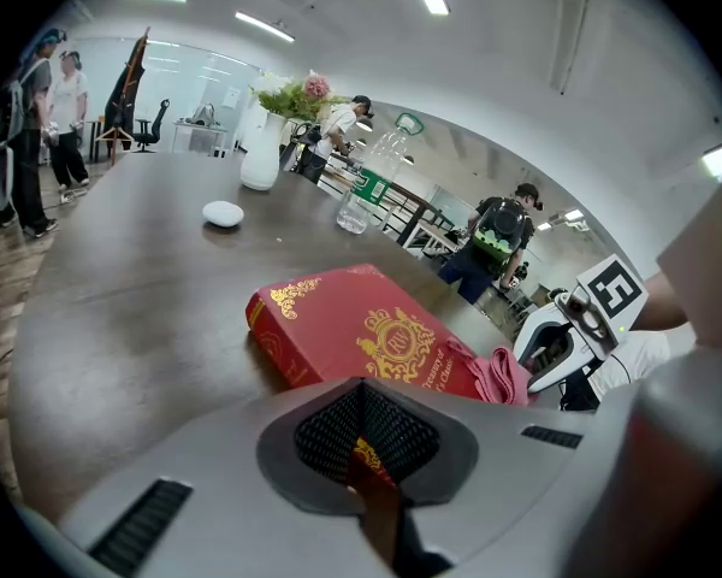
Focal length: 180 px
### What is the depth value of the point at (208, 402), in mm?
~92 mm

### For this image, determine the depth of the point at (211, 346). I need it in mm.
~121 mm

### What is the distance between the camera and the point at (398, 391), in mm?
~84 mm

### Estimate the distance from the camera to the point at (350, 396). I need it in mm.
~89 mm

### the depth at the point at (414, 278), in mm?
~447 mm

### Which is nearer in depth, the point at (513, 160) or the point at (361, 425)?
The point at (361, 425)

